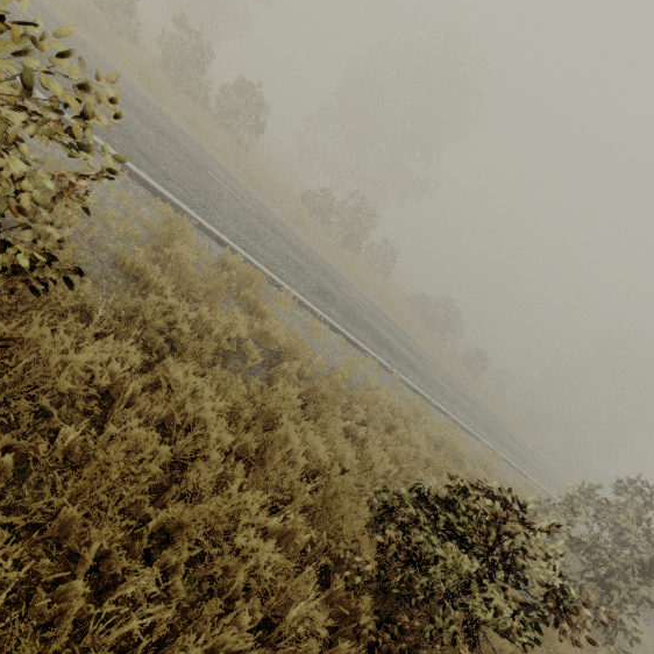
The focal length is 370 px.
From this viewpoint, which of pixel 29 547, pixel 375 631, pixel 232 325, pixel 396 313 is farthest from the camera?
pixel 396 313

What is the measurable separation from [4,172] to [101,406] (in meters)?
2.24

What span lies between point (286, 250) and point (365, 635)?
9.61 metres

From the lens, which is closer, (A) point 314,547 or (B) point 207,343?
(A) point 314,547

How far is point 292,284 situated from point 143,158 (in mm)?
4169

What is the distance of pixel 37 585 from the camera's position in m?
2.01

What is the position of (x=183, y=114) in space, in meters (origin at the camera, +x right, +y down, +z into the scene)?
(-5.90, -8.69, 15.44)

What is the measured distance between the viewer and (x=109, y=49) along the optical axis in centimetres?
1344

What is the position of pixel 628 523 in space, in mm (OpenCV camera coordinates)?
(6780, 4416, 8361)

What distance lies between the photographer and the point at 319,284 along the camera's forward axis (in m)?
11.6

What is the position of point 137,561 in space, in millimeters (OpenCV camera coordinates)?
(-1401, 1738, 2676)

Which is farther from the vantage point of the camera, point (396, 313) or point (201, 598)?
point (396, 313)

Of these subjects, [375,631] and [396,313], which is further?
[396,313]

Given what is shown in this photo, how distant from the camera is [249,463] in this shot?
14.2 feet

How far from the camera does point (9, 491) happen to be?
239 cm

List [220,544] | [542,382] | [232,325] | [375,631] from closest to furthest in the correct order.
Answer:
[220,544], [375,631], [232,325], [542,382]

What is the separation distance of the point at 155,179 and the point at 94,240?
10.4ft

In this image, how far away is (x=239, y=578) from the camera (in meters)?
2.86

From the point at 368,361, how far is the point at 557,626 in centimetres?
739

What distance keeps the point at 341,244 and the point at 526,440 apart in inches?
884
